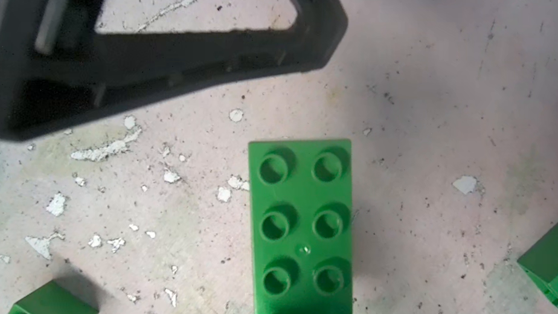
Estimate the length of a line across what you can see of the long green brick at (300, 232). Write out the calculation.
True size ≈ 3.0 cm
Endpoints: (252, 234), (350, 231)
Size in pixels = √((350 - 252)² + (234 - 231)²) = 98 px
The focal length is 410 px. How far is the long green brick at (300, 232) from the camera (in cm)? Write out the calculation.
Distance from the camera = focal length × true size / size in pixels = 410 × 3.0 / 98 = 12.6 cm
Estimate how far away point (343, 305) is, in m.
0.127
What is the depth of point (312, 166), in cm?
12.2
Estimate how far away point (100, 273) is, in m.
0.229
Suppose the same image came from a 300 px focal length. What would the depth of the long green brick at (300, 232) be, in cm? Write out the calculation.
Distance from the camera = focal length × true size / size in pixels = 300 × 3.0 / 98 = 9.2 cm
